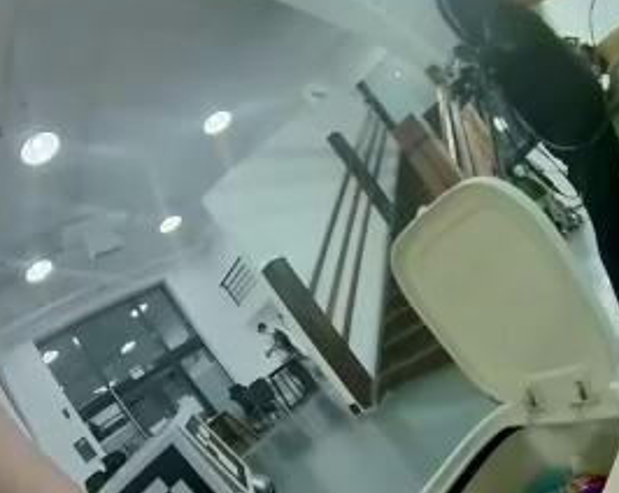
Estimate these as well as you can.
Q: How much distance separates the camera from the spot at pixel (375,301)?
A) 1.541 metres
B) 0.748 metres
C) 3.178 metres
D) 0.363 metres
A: C
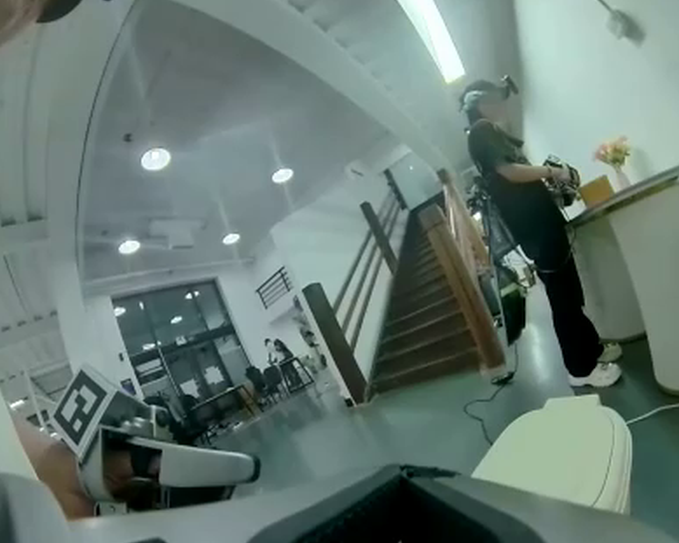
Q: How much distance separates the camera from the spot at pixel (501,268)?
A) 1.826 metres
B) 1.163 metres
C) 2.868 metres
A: B
